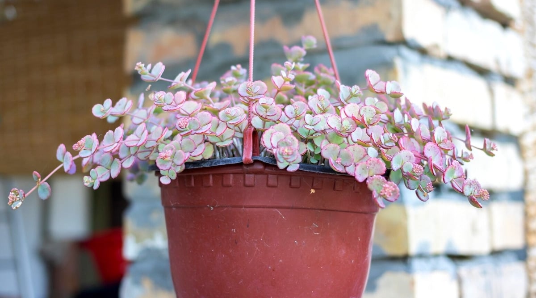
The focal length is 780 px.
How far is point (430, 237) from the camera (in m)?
0.976
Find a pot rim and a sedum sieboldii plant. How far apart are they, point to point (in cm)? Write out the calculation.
Pot rim: pixel (255, 158), depth ≈ 69.9 cm
Sedum sieboldii plant: pixel (282, 130), depth ≈ 69.0 cm
Difference across the image ≈ 3.4 cm
Depth difference = 69.9 - 69.0 = 0.9 cm
Distance = √(difference across the image² + depth difference²) = √(3.4² + 0.9²) = 3.5 cm
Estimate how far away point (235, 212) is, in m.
0.721
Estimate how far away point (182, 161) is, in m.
0.703
